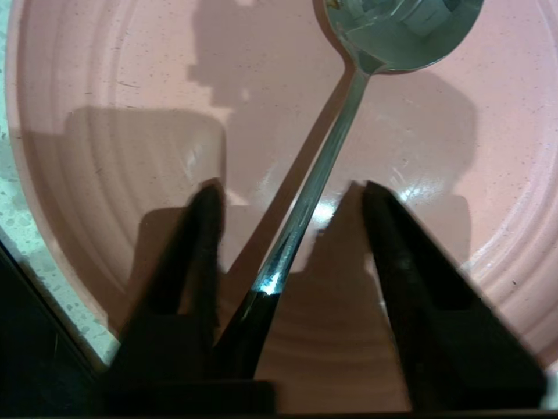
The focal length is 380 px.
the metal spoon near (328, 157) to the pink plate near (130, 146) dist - 6.2 cm
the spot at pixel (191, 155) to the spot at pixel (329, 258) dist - 5.2 cm
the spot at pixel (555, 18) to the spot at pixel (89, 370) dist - 19.5 cm
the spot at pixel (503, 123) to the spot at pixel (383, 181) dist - 4.9 cm
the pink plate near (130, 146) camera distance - 11.9 cm
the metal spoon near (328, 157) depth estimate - 11.3 cm
